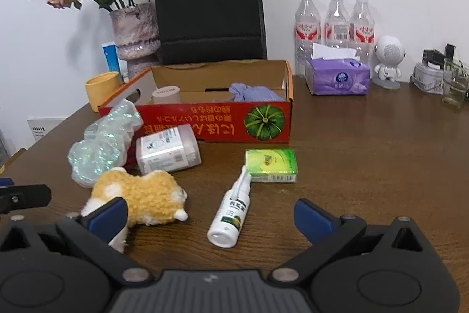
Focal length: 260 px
Is the pixel column number of the tissue pack lower than that of the image's centre column?
No
To separate the purple cloth pouch from the white roll by inserting the gripper between them, on which side of the white roll does it enter in the image, right or left?
Right
After turning the image 90 degrees clockwise, is the purple cloth pouch below or above the white roll?
Below
Which side edge of the image is the spray bottle near (230, 215) not nearer to than the tissue pack, left or right?
Right
In 'the purple cloth pouch is ___ the camera than the green packet near (271, 165)', which phrase, farther from or closer to, would make the sentence right?
Farther from
If the spray bottle near (230, 215) and the white roll were lined up directly in front of the lens without changing how far each is from it, which would be at least partly hidden, the spray bottle near (230, 215) or the white roll?
The white roll
